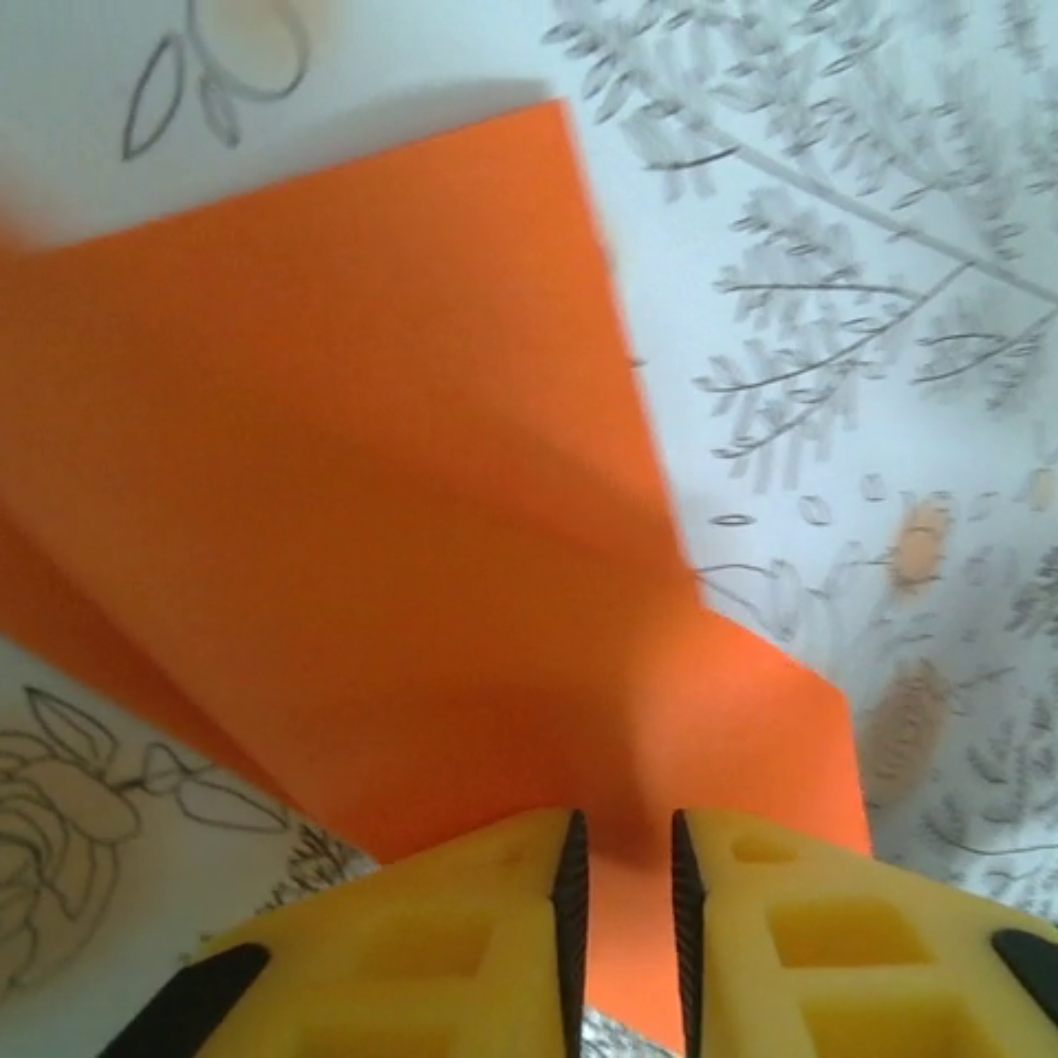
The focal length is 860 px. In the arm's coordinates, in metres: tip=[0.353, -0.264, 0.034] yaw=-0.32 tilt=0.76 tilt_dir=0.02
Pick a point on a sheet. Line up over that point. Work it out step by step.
Sheet: pixel (966, 274)
Going straight down, the gripper lands at: (609, 831)
Error right in the picture ≈ 0.093 m
Error up in the picture ≈ 0.063 m
Picture right, in the arm's axes = (cos(yaw), sin(yaw)) = (cos(-0.32), sin(-0.32)) = (0.949, -0.315)
Picture up, in the arm's axes = (-sin(yaw), cos(yaw)) = (0.315, 0.949)
Move = error right * picture right + error up * picture up = 0.093 * (0.949, -0.315) + 0.063 * (0.315, 0.949) = (0.108, 0.030) m
Goal = tip + move = (0.353, -0.264) + (0.108, 0.030) = (0.461, -0.234) m
Distance to move = sqrt(0.108^2 + 0.030^2) = 0.112 m
Lined up before the move (within 0.02 m)? 0.112 >= 0.02, so no
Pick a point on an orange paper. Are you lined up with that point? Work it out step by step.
Orange paper: pixel (289, 457)
Going straight down, the gripper lands at: (609, 831)
Error right in the picture ≈ -0.029 m
Error up in the picture ≈ 0.044 m
Picture right, in the arm's axes = (cos(yaw), sin(yaw)) = (cos(-0.32), sin(-0.32)) = (0.949, -0.315)
Picture up, in the arm's axes = (-sin(yaw), cos(yaw)) = (0.315, 0.949)
Move = error right * picture right + error up * picture up = -0.029 * (0.949, -0.315) + 0.044 * (0.315, 0.949) = (-0.014, 0.051) m
Goal = tip + move = (0.353, -0.264) + (-0.014, 0.051) = (0.339, -0.213) m
Distance to move = sqrt((-0.014)^2 + 0.051^2) = 0.053 m
Lined up (within 0.02 m)? 0.053 >= 0.02, so no
